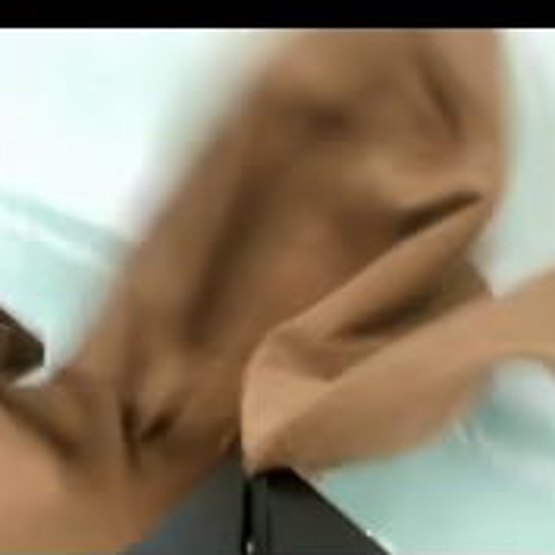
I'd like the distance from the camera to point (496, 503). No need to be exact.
I'd estimate 25cm.
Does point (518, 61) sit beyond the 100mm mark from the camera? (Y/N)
Y
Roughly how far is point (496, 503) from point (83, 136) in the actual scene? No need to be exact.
It's about 27cm.
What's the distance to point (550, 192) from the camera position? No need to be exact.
Its depth is about 22cm.
